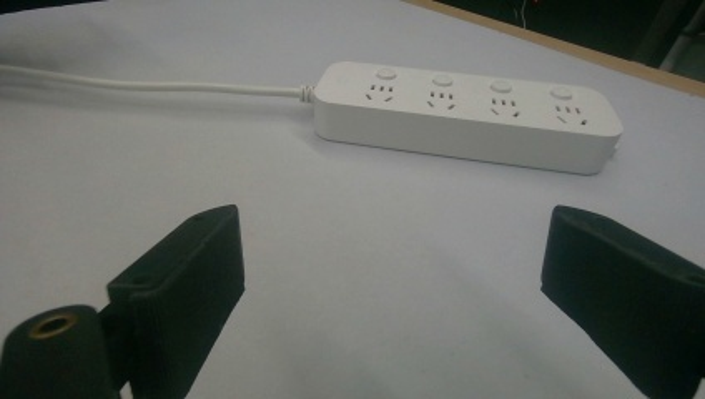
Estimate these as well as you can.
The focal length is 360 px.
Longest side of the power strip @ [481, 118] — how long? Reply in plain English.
192 mm or so.

